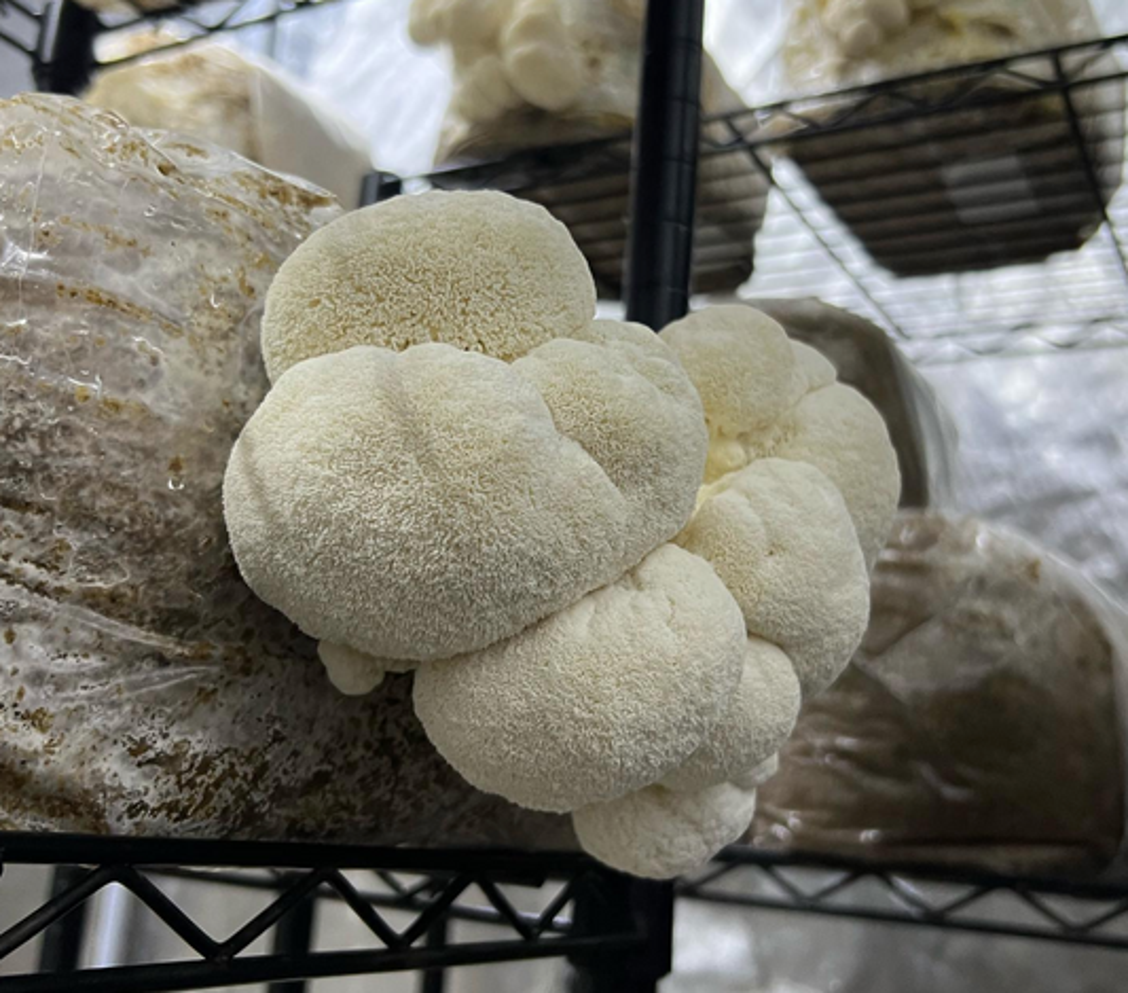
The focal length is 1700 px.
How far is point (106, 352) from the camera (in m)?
0.471
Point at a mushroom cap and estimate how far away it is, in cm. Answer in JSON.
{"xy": [445, 494], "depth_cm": 43.2}
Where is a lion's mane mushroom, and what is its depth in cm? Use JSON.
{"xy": [555, 517], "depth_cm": 44.0}
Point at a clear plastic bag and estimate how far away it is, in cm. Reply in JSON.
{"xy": [238, 111], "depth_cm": 77.8}
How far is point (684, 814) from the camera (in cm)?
51.0
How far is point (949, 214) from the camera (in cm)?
96.4
